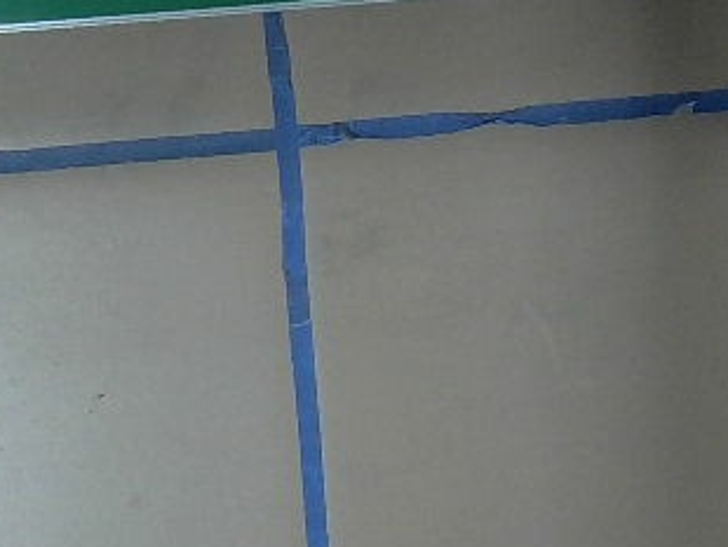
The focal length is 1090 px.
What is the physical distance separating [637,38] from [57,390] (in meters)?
0.308

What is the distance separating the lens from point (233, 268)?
1.615ft

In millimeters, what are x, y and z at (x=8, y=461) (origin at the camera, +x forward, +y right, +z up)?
(494, -165, -87)

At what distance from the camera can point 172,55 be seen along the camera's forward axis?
1.566 feet

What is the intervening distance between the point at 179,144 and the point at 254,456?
14.9cm

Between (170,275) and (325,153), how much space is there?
0.090 meters

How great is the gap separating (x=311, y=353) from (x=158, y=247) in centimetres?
8.5

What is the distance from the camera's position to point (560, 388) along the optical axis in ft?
1.688

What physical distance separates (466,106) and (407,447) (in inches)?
6.27

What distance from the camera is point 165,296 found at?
49.1 cm

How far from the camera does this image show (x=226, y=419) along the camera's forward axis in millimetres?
501

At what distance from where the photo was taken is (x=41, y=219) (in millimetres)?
481

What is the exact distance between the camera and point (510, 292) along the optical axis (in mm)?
506

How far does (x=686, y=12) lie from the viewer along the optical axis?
49.8 centimetres

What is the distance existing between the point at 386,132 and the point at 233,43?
0.079 metres

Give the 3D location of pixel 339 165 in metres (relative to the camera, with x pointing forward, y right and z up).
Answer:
(0.491, -0.011, 0.049)

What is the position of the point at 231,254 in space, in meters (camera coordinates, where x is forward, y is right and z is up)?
(0.491, -0.060, 0.009)

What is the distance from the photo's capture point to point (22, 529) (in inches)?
19.63
